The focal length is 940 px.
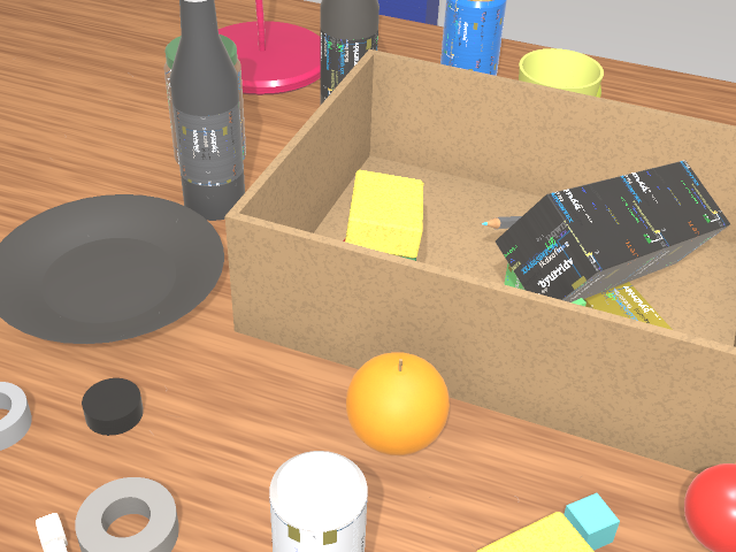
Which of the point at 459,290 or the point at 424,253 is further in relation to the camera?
the point at 424,253

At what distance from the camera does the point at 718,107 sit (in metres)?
1.102

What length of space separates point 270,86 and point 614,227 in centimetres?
51.5

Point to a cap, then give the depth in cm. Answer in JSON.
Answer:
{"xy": [113, 406], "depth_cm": 70.1}

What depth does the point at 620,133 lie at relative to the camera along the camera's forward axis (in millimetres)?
875

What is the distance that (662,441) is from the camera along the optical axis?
68.5 centimetres

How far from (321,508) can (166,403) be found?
26.6 centimetres

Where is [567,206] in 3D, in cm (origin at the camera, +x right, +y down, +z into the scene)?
(14.4, -5.0, 68.0)

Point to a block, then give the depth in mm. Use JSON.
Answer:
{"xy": [592, 520], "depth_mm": 627}

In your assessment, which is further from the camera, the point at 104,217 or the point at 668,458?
the point at 104,217

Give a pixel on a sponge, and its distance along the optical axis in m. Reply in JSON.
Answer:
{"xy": [386, 214], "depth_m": 0.747}

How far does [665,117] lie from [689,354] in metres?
0.298

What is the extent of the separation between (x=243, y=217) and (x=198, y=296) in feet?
0.368

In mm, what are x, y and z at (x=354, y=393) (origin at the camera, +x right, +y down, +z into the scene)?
(-9, 84, 670)

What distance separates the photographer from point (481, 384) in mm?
720

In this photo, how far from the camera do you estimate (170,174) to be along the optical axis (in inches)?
37.91

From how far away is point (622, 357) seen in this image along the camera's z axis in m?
0.652

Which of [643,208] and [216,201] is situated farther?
[216,201]

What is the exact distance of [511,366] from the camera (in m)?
0.696

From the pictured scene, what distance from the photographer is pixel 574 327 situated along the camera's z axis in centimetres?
65.2
